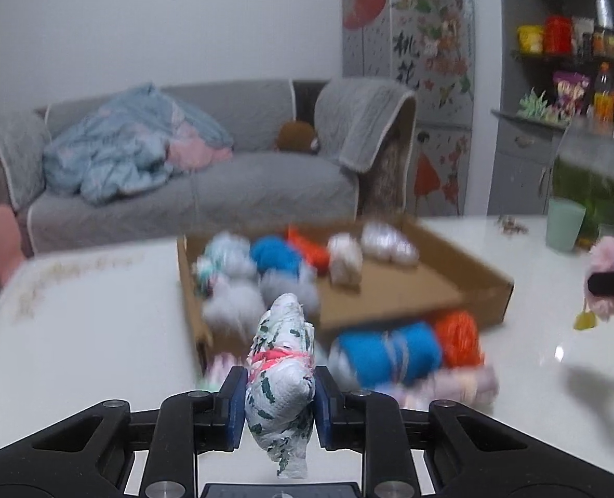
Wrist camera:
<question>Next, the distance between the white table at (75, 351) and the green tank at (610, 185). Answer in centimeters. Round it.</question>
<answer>It comes to 84 cm.</answer>
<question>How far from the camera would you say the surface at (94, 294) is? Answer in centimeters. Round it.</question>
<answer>The surface at (94, 294) sits about 43 cm away.</answer>
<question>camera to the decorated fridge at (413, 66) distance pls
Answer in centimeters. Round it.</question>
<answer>Looks like 150 cm.</answer>
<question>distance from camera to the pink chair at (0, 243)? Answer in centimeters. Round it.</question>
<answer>Its depth is about 87 cm.</answer>
